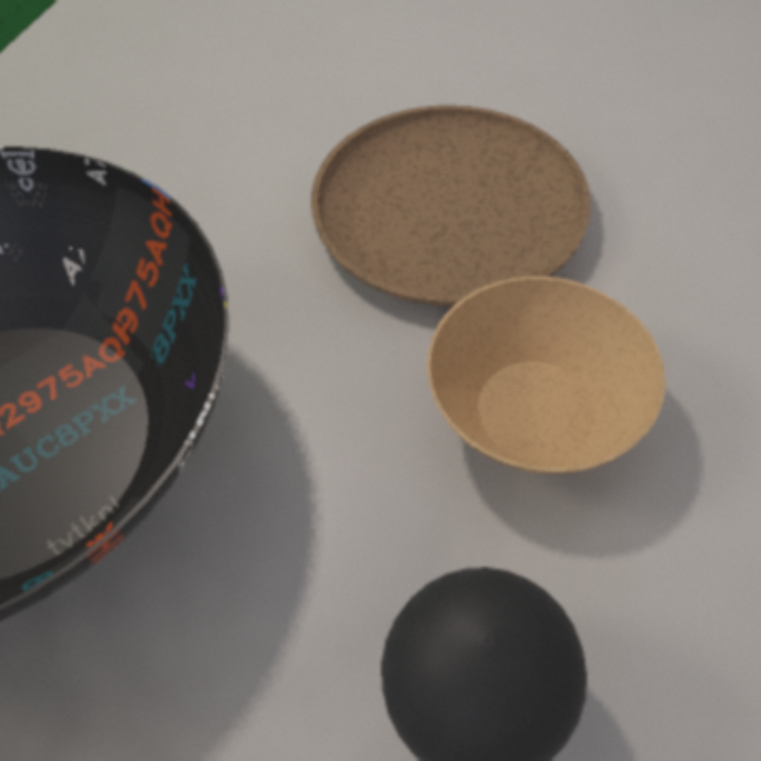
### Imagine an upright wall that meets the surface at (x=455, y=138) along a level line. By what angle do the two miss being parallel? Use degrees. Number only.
68

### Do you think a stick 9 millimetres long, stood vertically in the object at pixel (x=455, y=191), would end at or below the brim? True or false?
true

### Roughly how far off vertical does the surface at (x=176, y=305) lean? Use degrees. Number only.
37

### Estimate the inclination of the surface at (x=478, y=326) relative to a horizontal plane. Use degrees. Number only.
57

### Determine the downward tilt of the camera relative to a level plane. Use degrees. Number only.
56

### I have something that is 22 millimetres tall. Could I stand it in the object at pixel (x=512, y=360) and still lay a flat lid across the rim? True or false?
true

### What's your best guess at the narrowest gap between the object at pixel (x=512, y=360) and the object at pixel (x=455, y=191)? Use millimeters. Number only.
15

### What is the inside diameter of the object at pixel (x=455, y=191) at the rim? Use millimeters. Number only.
136

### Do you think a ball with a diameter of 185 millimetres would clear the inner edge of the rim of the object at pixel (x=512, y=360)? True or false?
false

